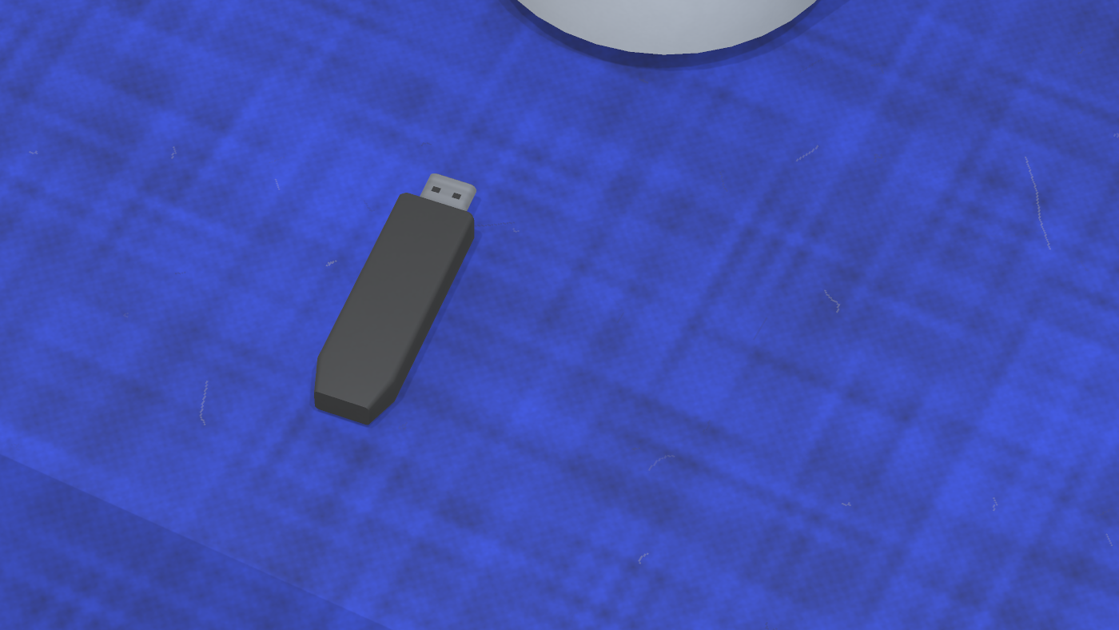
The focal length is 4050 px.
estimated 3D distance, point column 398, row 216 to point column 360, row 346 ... 2.7 cm.
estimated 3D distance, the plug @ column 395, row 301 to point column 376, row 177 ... 3.1 cm.
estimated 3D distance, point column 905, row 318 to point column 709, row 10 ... 6.2 cm.
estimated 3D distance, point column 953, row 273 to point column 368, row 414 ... 10.1 cm.
